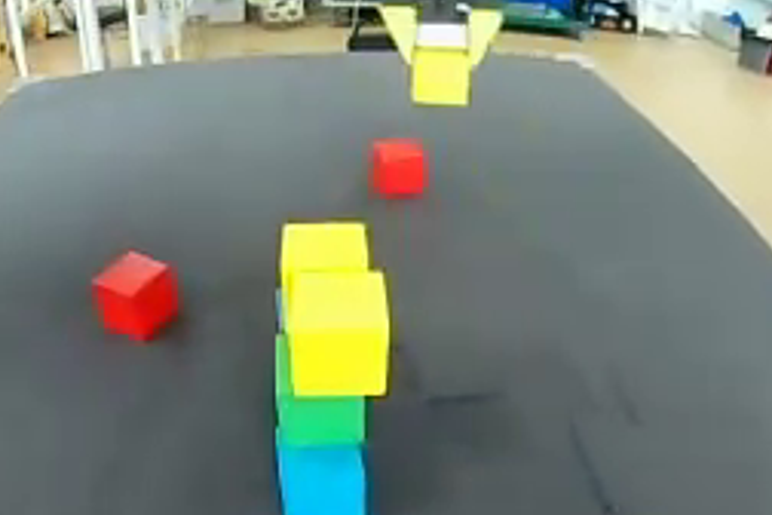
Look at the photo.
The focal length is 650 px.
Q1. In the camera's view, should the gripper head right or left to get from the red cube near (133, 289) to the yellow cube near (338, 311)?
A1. Right.

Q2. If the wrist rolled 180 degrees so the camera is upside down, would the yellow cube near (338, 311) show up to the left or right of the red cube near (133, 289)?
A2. Left.

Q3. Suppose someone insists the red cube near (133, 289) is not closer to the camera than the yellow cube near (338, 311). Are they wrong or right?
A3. Right.

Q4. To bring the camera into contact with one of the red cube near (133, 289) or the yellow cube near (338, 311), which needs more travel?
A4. The red cube.

